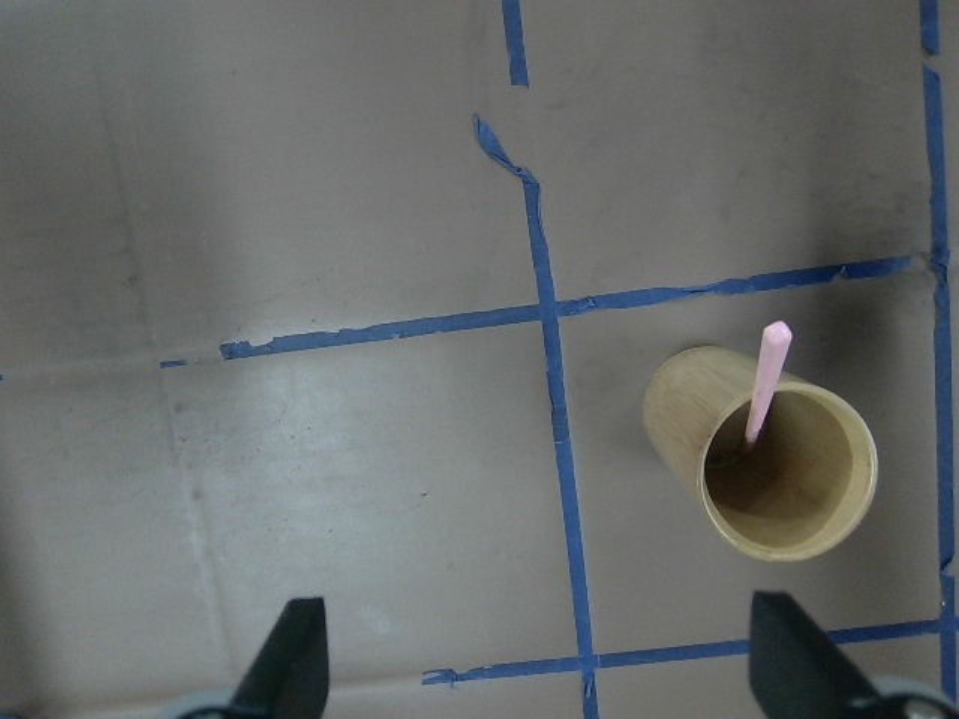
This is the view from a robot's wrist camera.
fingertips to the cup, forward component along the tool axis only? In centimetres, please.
19.6
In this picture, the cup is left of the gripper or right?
right
